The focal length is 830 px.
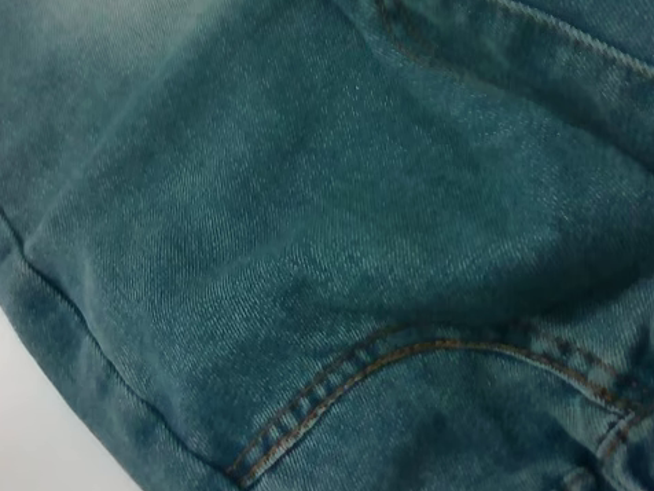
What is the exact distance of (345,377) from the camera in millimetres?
219

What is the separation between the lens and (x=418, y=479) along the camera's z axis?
0.683 feet

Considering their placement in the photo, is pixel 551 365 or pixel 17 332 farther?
pixel 17 332

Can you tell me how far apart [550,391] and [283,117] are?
10.7 centimetres

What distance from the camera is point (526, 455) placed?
0.203 m

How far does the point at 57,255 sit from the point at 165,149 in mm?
48

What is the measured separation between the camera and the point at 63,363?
0.262 meters

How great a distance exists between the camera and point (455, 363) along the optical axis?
21.2cm

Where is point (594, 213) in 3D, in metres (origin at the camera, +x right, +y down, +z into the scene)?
(0.064, -0.008, 0.198)

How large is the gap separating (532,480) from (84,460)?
0.137 meters

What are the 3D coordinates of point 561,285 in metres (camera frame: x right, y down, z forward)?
(0.058, 0.010, 0.204)

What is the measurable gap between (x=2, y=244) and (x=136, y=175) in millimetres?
58

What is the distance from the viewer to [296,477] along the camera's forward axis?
8.48 inches

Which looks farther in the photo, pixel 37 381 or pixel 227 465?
pixel 37 381

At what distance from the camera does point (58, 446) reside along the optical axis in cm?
26.4

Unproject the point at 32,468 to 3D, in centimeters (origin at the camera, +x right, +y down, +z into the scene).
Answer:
(-9.2, 6.9, 26.6)

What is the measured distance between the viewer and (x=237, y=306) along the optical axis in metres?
0.226

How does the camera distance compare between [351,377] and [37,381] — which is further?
[37,381]

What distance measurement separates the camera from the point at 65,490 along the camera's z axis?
0.853ft

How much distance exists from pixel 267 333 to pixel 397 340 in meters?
0.035

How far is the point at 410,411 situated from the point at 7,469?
13.7 centimetres
